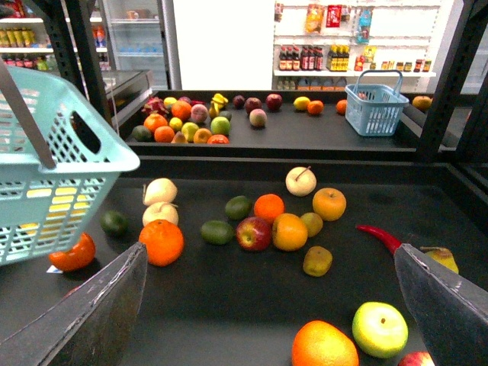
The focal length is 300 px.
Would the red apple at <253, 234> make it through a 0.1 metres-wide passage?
yes

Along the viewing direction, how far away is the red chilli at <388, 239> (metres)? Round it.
0.72 metres

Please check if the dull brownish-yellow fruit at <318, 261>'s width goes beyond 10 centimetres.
no

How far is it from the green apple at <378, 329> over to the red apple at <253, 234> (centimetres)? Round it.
30 centimetres

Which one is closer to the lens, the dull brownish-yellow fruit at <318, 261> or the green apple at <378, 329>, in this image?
the green apple

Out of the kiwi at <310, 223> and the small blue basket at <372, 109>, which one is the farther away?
the small blue basket

